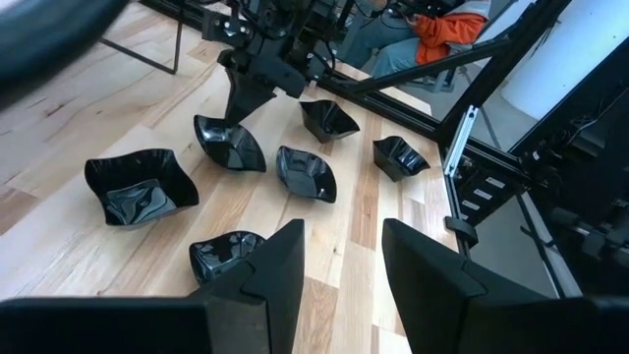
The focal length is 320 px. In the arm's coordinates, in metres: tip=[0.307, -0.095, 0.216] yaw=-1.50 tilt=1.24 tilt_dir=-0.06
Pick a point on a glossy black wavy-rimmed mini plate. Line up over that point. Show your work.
Glossy black wavy-rimmed mini plate: pixel (142, 187)
Going straight down, the gripper lands: below the image
Gap right in the image ≈ -0.137 m
Gap up in the image ≈ 0.190 m
Image right, in the arm's axes = (cos(yaw), sin(yaw)) = (cos(-1.50), sin(-1.50)) = (0.071, -0.997)
Image up, in the arm's axes = (-sin(yaw), cos(yaw)) = (0.997, 0.071)
Move = gap right * image right + gap up * image up = -0.137 * (0.071, -0.997) + 0.190 * (0.997, 0.071) = (0.180, 0.150) m
New position = tip + move = (0.307, -0.095) + (0.180, 0.150) = (0.487, 0.055) m
Length of the move = sqrt(0.180^2 + 0.150^2) = 0.234 m
Lined up before moving (within 0.02 m)? 0.234 >= 0.02, so no
